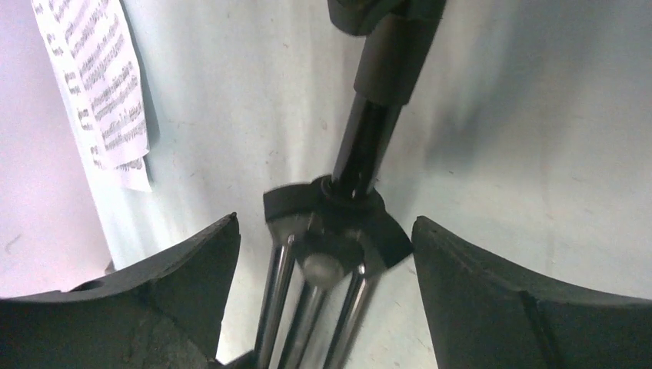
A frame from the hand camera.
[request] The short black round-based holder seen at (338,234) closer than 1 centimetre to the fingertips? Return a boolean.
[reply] False
